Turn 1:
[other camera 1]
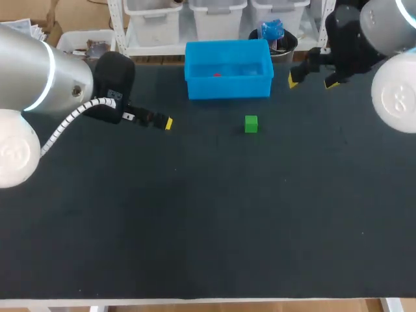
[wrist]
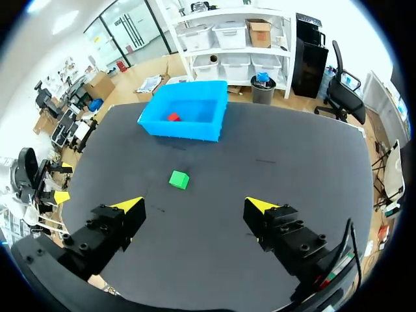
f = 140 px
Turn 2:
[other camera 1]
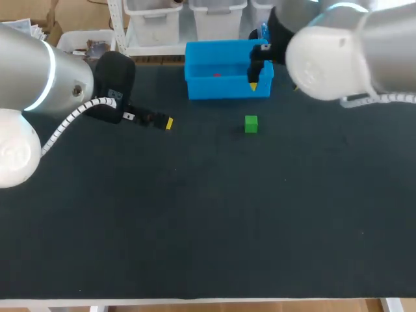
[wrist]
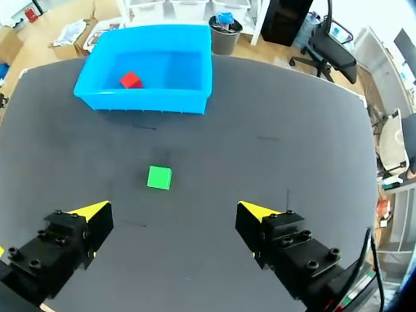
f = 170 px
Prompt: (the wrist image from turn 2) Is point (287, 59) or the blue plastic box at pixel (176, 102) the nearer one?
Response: The blue plastic box at pixel (176, 102).

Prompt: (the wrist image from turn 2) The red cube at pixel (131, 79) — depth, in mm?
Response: Approximately 259 mm.

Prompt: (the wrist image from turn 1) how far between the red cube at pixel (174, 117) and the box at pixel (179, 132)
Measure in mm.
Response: Approximately 60 mm.

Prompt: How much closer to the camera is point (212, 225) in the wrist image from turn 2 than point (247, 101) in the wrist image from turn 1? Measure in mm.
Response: 1086 mm.

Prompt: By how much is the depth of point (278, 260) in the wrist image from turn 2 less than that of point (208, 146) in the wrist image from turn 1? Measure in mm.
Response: 276 mm.

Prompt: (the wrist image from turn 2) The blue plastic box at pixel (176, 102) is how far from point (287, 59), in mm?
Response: Approximately 1495 mm.

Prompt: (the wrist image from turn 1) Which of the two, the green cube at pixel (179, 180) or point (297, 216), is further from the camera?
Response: The green cube at pixel (179, 180).

